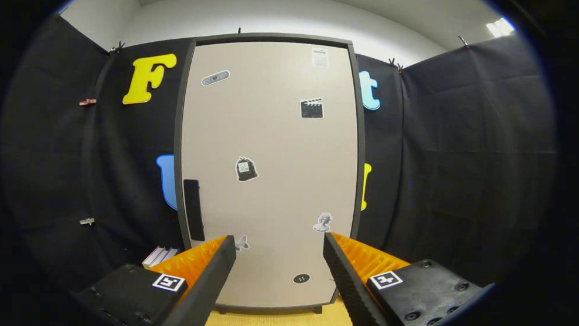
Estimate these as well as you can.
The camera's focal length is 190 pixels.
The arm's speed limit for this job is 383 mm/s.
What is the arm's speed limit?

383 mm/s

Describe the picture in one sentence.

A gripper with orange fingers faces a beige, dark-framed door with stickers on it, with black fabric and colourful letters on either side.

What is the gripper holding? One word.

nothing

Guess how far the dark vertical handle at (193, 209) is from the lens.

14.8 inches

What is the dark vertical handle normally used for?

opening and closing the door

What's the as-the-crow-flies distance from the spot at (268, 170) to pixel (431, 135)?

37.2 inches

How far into the scene is pixel (381, 220), counting from the camera?

40.2 inches

